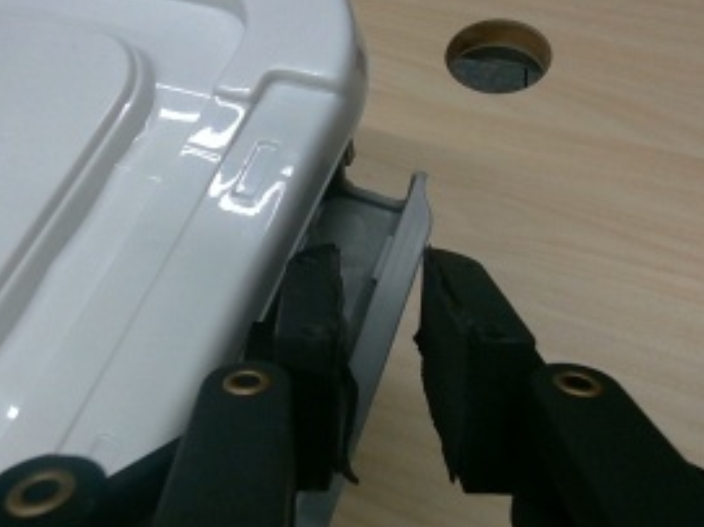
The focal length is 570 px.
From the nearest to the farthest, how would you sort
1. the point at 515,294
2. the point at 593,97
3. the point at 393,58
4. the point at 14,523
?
the point at 14,523
the point at 515,294
the point at 593,97
the point at 393,58

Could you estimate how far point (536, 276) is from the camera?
0.221 metres

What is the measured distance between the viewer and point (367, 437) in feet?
0.659

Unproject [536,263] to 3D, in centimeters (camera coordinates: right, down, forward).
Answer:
(7.2, 0.0, 22.4)

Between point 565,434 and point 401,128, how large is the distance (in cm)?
21.6

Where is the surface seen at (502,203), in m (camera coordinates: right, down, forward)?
(0.063, -0.025, 0.238)

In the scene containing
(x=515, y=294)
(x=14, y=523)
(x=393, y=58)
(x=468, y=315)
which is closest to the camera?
(x=14, y=523)

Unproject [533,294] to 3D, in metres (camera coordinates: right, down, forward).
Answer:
(0.069, 0.012, 0.218)

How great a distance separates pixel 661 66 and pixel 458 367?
0.247 meters

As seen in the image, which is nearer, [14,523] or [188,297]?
[14,523]

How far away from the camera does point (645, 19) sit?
0.275 metres

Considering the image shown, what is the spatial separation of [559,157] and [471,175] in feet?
0.126

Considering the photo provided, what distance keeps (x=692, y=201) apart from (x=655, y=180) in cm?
1.6

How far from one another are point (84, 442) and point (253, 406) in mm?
36

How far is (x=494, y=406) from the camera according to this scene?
7.5 cm

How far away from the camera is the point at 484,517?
0.186 m

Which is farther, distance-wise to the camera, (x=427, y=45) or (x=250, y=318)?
(x=427, y=45)

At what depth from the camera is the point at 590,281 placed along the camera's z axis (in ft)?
0.715

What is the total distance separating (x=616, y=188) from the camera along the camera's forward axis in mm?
235

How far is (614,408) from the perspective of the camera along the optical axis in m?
0.066

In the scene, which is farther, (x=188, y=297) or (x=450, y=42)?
(x=450, y=42)

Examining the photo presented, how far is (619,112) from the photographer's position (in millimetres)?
252

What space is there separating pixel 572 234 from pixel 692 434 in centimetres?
8.1
